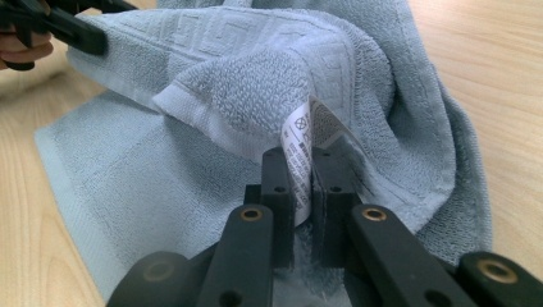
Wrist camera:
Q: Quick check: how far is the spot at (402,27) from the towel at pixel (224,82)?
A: I get 9.5 cm.
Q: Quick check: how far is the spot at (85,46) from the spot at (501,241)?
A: I get 29.5 cm.
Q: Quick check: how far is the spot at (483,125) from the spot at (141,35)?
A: I get 24.4 cm.
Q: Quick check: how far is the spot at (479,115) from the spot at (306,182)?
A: I get 15.1 cm.
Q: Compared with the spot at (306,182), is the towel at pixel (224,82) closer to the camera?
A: No.
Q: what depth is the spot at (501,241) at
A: Close to 12.4 cm.
